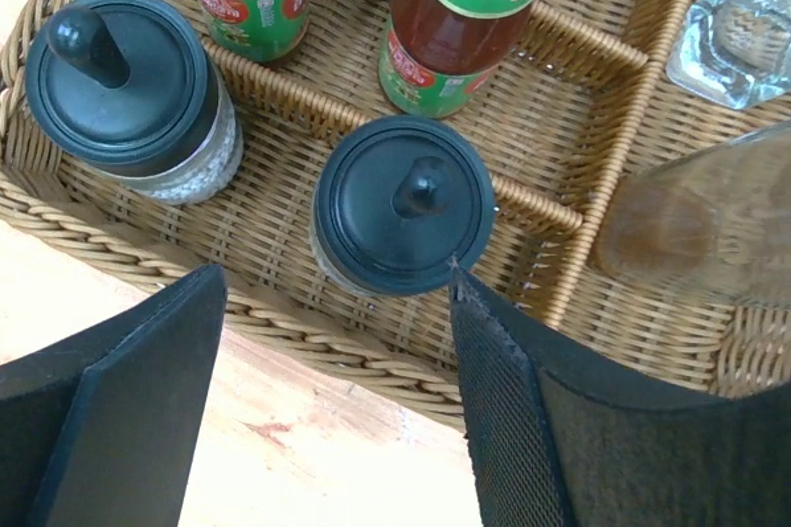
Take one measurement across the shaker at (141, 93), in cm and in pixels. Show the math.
Actual size ≈ 5.9 cm
Opposite edges: (97, 168), (185, 21)
Apparent size = √((185 - 97)² + (168 - 21)²) = 171 px
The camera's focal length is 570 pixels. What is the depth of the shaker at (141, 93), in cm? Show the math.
Distance from the camera = focal length · actual size / apparent size = 570 · 5.9 / 171 = 19.7 cm
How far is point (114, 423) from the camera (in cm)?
8.5
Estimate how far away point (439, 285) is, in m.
0.192
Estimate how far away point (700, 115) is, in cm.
31.8
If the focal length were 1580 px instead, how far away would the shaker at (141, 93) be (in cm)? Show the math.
Distance from the camera = focal length · actual size / apparent size = 1580 · 5.9 / 171 = 54.5 cm
